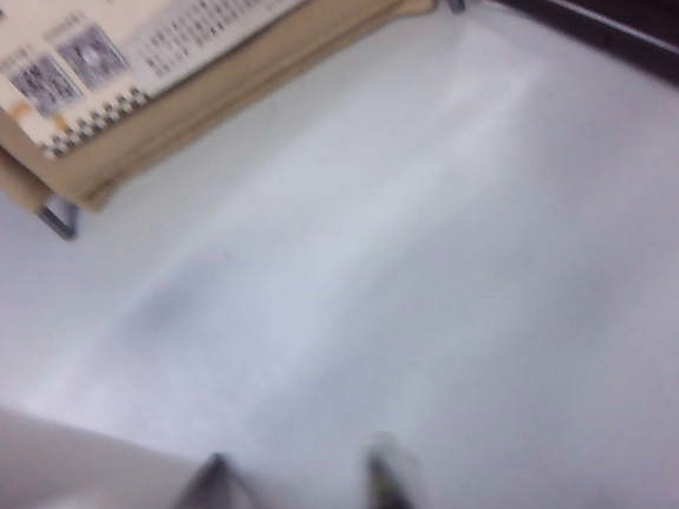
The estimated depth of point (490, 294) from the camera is 156 mm.
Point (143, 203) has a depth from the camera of 224 mm.
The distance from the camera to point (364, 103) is 205 mm.
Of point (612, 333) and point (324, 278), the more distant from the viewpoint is point (324, 278).
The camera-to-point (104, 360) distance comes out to 196 mm.
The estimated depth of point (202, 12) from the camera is 188 mm.
